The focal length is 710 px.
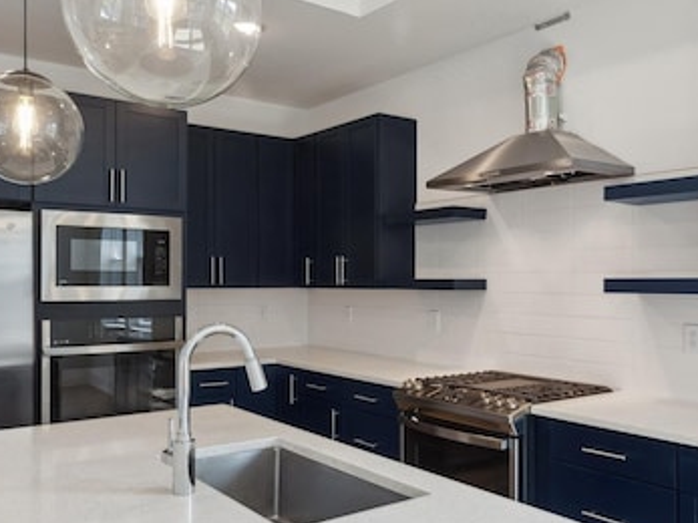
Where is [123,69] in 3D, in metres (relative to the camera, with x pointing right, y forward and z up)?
(-0.39, 1.27, 0.33)

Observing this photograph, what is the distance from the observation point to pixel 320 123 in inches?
205

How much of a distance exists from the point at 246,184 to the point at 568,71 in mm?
2179

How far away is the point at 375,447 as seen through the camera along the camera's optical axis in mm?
3559

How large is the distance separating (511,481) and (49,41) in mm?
3190

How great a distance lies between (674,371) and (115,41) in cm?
253

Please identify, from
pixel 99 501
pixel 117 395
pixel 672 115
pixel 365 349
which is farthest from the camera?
pixel 365 349

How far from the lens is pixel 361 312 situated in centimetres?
472

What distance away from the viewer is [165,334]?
3966 mm

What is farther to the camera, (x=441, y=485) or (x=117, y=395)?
(x=117, y=395)

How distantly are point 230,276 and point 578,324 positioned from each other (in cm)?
222

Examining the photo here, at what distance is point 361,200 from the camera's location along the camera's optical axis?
13.9 feet

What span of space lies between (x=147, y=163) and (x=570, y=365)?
2.48m

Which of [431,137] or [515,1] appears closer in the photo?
[515,1]

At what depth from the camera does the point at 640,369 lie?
3.00 meters

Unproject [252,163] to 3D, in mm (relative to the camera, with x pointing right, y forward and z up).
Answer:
(-617, 4664, 629)

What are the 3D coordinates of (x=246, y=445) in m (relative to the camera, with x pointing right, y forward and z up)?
(-0.31, 2.16, -0.55)

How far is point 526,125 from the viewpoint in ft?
11.0

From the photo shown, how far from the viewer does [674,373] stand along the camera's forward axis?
287cm

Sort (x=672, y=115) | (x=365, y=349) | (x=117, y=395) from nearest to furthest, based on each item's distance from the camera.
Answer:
(x=672, y=115)
(x=117, y=395)
(x=365, y=349)

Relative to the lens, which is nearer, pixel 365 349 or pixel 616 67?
pixel 616 67

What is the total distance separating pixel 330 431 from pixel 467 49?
2.21 metres

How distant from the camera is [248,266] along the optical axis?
461cm
